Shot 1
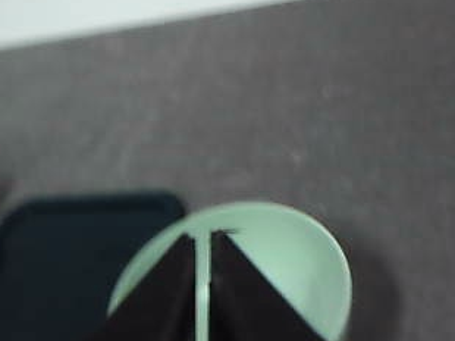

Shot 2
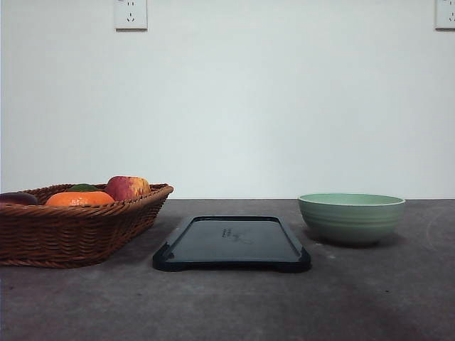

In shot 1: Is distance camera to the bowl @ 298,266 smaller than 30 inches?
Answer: Yes.
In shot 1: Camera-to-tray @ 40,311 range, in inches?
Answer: 18.5
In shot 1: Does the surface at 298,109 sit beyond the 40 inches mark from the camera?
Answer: No.
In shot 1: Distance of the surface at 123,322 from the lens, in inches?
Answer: 3.6
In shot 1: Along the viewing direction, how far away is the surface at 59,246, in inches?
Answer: 20.4
